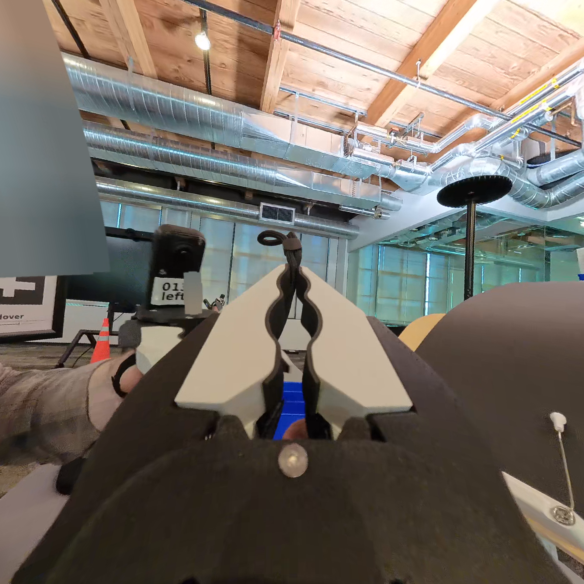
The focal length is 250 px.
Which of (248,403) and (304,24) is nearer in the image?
(248,403)

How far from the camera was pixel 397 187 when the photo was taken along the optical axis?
424.7 cm

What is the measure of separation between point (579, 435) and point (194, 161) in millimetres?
3712

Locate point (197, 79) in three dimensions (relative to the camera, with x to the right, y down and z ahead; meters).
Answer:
(-1.032, -2.333, 2.687)

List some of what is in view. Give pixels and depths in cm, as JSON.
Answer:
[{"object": "orange cone", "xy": [102, 341], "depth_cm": 317.7}, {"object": "black strap", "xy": [292, 249], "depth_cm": 14.9}, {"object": "black pole lamp", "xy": [471, 246], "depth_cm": 161.2}]

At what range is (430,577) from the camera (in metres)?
0.04

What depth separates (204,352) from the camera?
0.256 ft

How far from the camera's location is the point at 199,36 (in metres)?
2.04

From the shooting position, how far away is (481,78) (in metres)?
2.46

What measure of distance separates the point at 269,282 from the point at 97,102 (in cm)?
335.7

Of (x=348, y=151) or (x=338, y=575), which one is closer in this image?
(x=338, y=575)

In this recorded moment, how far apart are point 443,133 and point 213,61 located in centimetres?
290.0

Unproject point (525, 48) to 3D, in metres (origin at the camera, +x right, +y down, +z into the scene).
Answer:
(2.060, -2.149, 2.163)

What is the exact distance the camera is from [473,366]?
1.078 feet

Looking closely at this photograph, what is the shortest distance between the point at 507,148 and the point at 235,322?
4275 mm

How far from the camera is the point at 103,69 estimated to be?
85.57 inches

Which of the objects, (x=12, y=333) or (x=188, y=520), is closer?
(x=188, y=520)

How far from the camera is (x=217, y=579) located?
0.120 ft
